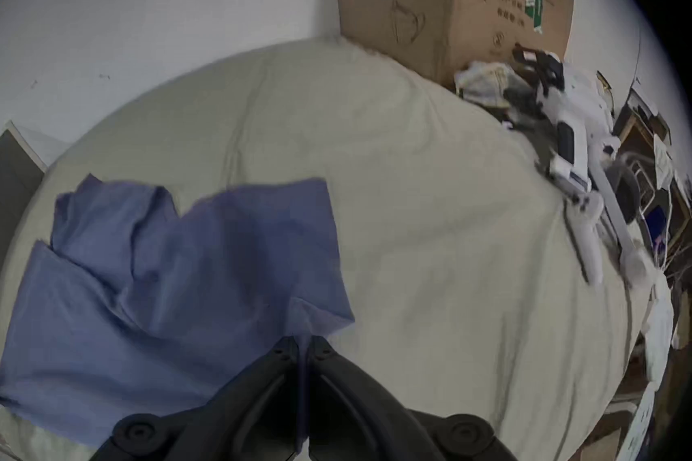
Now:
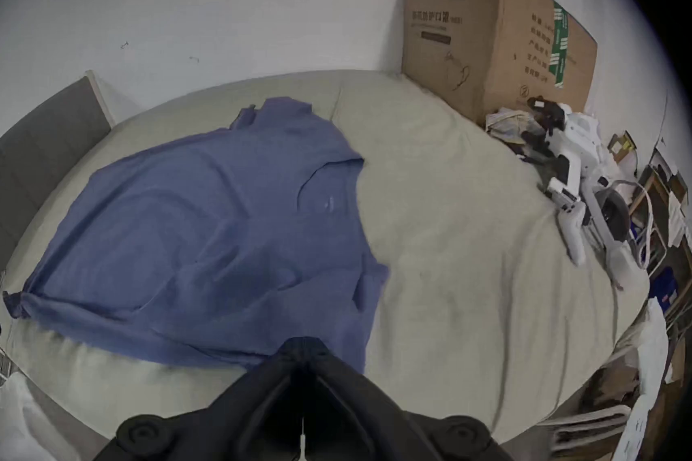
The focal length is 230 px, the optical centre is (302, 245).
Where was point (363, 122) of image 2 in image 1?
[282, 116]
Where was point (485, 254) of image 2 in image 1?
[476, 342]
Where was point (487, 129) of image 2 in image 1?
[458, 92]
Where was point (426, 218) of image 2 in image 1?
[378, 299]
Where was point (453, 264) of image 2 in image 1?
[419, 382]
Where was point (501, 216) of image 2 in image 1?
[500, 250]
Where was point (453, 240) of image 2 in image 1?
[423, 333]
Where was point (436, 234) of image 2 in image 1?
[395, 330]
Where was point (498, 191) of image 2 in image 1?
[491, 199]
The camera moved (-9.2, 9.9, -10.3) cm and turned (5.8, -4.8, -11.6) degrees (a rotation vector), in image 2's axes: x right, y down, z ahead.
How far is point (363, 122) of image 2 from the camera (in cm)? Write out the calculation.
Match in image 1: (282, 116)
Lens distortion: too large to triangulate
Depth ≈ 41.8 cm
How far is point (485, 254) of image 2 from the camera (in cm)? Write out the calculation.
Match in image 1: (476, 342)
Lens distortion: too large to triangulate
Depth ≈ 21.2 cm
